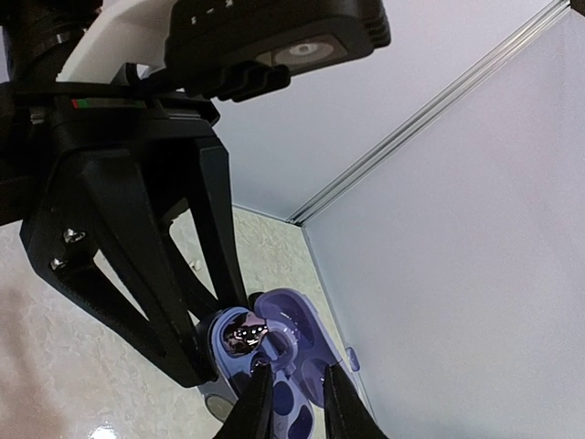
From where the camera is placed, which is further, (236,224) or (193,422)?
(236,224)

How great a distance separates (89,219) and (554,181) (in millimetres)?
671

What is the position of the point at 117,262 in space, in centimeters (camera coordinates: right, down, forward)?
(-4.7, 1.2, 7.4)

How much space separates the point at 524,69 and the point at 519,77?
0.025 metres

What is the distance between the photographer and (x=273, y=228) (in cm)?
72.9

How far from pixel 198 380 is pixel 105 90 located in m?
0.098

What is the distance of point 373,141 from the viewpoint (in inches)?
27.90

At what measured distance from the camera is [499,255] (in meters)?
0.502

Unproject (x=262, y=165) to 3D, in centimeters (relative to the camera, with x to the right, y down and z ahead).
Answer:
(-6.7, -11.5, 66.8)

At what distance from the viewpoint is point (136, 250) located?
0.251ft

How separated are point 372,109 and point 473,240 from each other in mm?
343

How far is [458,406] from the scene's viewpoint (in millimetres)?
473

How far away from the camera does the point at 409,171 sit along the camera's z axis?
677mm

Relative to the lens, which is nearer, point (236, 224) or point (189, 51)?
point (189, 51)

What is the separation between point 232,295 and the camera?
0.112m

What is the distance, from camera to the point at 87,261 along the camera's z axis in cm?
9.8

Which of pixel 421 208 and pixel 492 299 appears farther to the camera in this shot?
pixel 421 208
